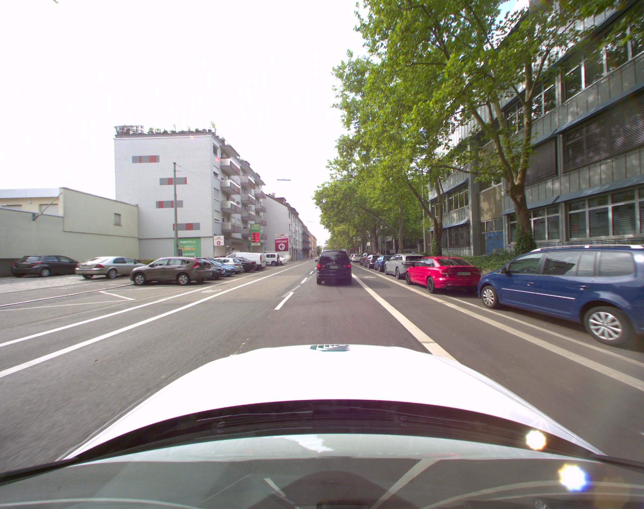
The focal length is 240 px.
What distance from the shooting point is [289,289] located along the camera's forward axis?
1021cm

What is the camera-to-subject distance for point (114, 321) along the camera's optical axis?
6035 mm

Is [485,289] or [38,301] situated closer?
[485,289]

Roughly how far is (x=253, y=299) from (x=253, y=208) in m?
40.8

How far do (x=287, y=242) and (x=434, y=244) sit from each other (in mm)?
38248

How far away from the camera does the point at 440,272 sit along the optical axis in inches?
349

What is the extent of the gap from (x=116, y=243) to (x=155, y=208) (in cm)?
579

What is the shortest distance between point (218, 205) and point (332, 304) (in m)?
29.1

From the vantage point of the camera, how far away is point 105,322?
5.93 metres

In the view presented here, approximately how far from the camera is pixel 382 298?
8.06 metres

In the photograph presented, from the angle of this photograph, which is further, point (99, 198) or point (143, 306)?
point (99, 198)

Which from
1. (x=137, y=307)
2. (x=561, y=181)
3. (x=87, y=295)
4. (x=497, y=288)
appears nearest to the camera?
(x=497, y=288)

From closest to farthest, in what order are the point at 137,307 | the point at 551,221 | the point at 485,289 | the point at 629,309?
the point at 629,309 → the point at 485,289 → the point at 137,307 → the point at 551,221

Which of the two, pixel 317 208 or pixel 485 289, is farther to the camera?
pixel 317 208

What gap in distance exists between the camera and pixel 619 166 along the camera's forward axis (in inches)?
426

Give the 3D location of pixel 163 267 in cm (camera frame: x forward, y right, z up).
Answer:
(1381, -933, -80)

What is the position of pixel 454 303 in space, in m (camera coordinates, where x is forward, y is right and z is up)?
(7.33, 3.88, -1.50)

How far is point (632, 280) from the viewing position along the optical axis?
3.72 m

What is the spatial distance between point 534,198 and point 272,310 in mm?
17740

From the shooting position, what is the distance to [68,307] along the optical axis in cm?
823

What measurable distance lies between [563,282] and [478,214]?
64.9 ft

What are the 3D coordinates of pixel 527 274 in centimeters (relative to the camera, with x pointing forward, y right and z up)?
(553, 461, -47)

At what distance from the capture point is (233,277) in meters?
18.2
